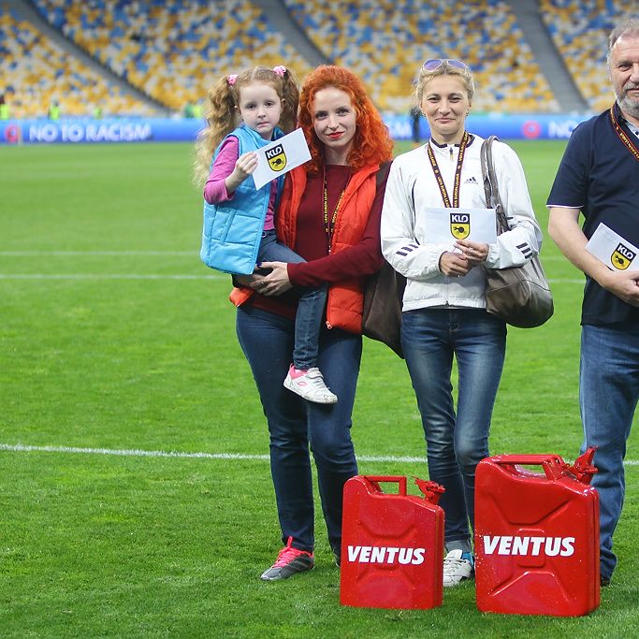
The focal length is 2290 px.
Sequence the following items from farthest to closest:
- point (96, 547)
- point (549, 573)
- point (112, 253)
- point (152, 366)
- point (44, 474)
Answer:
point (112, 253) → point (152, 366) → point (44, 474) → point (96, 547) → point (549, 573)

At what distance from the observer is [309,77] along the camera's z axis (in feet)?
26.4

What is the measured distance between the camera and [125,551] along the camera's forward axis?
890 centimetres

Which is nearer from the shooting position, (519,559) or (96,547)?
(519,559)

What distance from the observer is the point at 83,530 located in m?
9.44

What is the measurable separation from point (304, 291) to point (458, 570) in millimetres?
1118

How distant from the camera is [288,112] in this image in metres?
8.29

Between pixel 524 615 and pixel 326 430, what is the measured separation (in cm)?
111

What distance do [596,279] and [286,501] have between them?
1643mm

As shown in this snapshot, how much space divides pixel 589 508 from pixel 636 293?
75 cm

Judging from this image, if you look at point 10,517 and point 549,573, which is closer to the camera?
point 549,573

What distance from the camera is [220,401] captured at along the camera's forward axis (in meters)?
14.0

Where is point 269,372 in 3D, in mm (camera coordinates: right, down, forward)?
(-178, 191, 8215)

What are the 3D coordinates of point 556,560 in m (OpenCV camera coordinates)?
(0.74, 0.75, 7.18)

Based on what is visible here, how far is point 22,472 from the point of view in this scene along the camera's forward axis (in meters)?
11.1

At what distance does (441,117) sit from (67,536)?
262 centimetres

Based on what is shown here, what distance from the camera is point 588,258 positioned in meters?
7.53

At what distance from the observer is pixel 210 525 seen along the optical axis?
9.56m

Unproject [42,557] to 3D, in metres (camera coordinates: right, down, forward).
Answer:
(-1.06, 0.91, 8.76)

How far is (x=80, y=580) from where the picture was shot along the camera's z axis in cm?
826

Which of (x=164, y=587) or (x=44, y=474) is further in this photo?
(x=44, y=474)

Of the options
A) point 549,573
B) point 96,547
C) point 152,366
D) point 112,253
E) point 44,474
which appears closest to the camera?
point 549,573

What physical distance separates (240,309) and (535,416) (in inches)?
198
